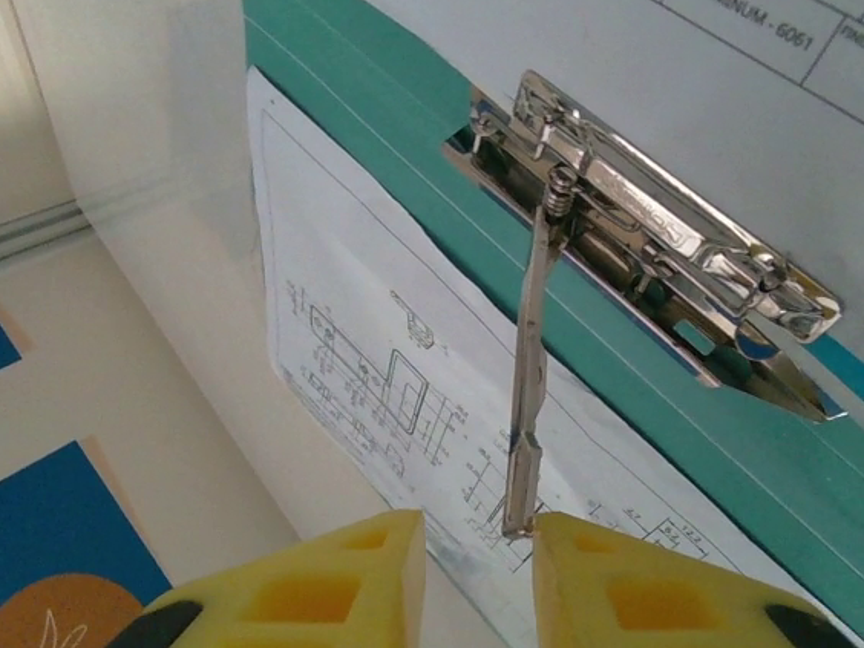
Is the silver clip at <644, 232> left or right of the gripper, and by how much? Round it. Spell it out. right: three centimetres
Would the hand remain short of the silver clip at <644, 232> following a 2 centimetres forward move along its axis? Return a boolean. true
